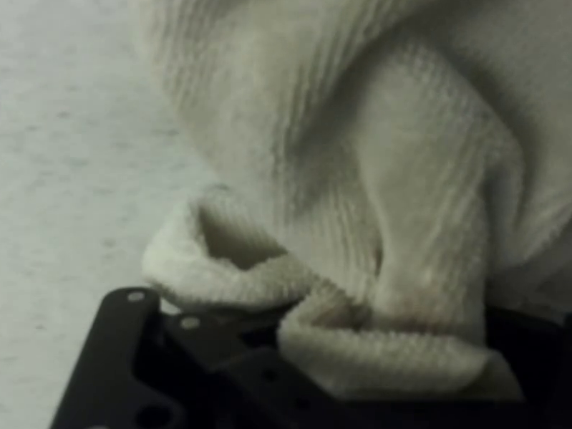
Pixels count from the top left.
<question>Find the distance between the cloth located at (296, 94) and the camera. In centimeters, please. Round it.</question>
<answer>about 10 centimeters</answer>
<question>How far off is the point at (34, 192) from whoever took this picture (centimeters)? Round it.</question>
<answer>about 15 centimeters</answer>
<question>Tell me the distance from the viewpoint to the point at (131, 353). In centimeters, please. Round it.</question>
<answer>about 10 centimeters</answer>
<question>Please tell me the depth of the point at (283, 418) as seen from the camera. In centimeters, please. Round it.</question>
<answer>about 8 centimeters</answer>
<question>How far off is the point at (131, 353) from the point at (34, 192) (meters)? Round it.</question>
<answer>about 0.07 meters</answer>
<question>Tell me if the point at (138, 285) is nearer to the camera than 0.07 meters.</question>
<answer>no</answer>
